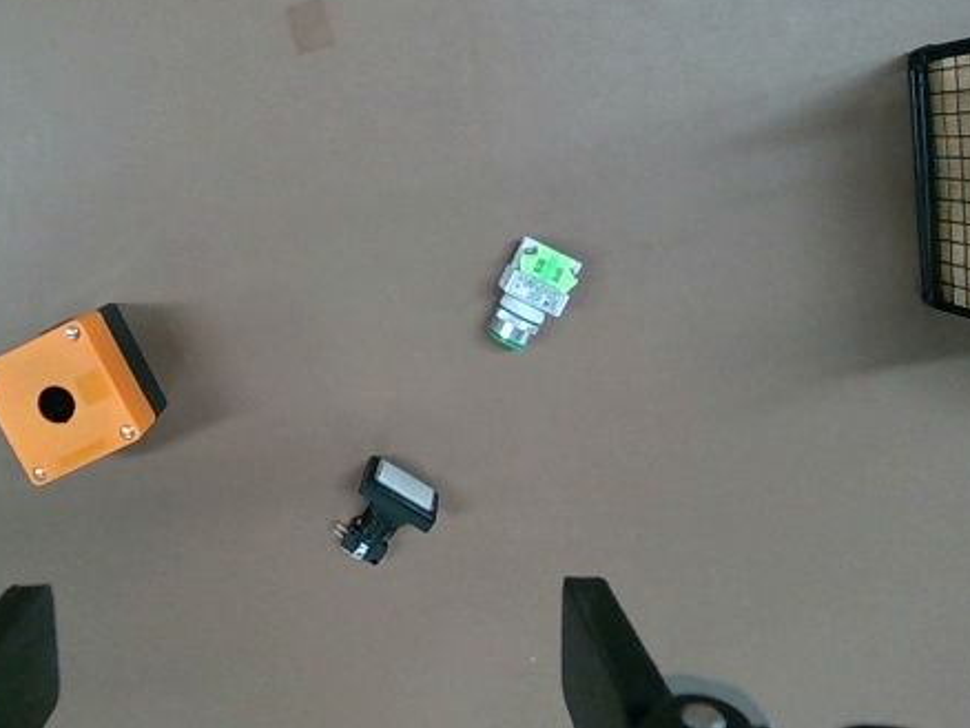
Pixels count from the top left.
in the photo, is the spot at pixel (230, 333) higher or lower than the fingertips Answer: The spot at pixel (230, 333) is higher in the photo.
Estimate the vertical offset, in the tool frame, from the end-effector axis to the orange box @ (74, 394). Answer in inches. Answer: It's 1.2in down.
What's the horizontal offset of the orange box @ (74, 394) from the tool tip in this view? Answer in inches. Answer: 6.1in to the left, approximately.
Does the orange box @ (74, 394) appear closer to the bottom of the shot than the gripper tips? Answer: No.
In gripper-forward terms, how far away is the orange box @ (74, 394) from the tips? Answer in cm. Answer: 31.3cm or so.
